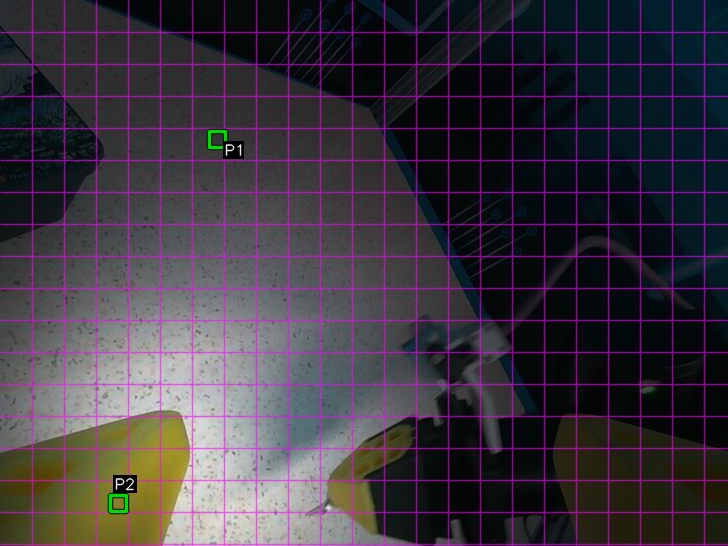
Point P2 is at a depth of 7.0 cm.
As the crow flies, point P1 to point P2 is 46.3 cm.
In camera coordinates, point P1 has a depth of 47.9 cm.
